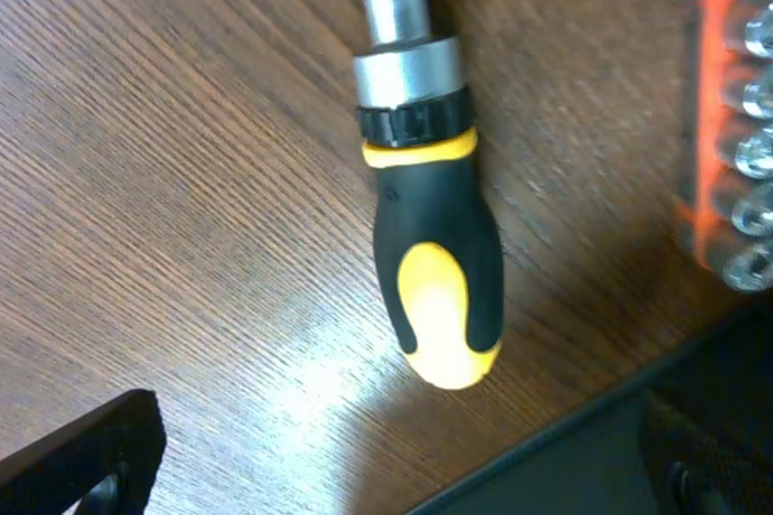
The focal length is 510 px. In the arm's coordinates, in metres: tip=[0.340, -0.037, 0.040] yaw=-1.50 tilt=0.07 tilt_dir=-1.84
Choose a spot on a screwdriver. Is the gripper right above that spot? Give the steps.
Screwdriver: pixel (439, 257)
Going straight down, the gripper lands at: (392, 326)
Error right in the image ≈ 0.011 m
Error up in the image ≈ 0.021 m
Image right, in the arm's axes = (cos(yaw), sin(yaw)) = (cos(-1.50), sin(-1.50)) = (0.071, -0.997)
Image up, in the arm's axes = (-sin(yaw), cos(yaw)) = (0.997, 0.071)
Move = error right × image right + error up × image up = 0.011 × (0.071, -0.997) + 0.021 × (0.997, 0.071) = (0.022, -0.009) m
New position = tip + move = (0.340, -0.037) + (0.022, -0.009) = (0.362, -0.046) m
Distance to move = √(0.022² + (-0.009)²) = 0.024 m
Lined up (within 0.02 m)? 0.024 ≥ 0.02, so no
